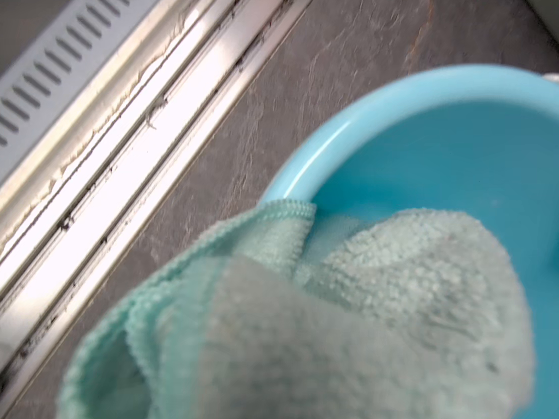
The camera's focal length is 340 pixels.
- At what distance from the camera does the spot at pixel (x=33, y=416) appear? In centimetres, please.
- 25.7 centimetres
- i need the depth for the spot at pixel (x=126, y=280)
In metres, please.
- 0.280 metres
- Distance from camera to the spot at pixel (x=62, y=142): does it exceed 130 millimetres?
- Yes
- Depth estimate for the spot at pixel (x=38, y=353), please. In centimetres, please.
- 26.0 centimetres
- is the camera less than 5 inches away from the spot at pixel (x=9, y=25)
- No
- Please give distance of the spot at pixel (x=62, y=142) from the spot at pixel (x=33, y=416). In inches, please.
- 7.6 inches
